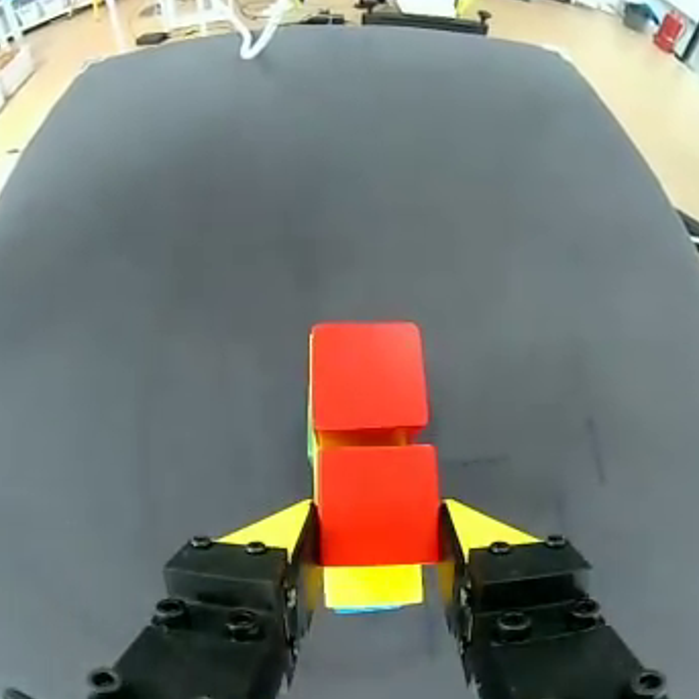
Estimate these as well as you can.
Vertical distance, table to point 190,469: 0 inches
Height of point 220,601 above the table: 5 inches
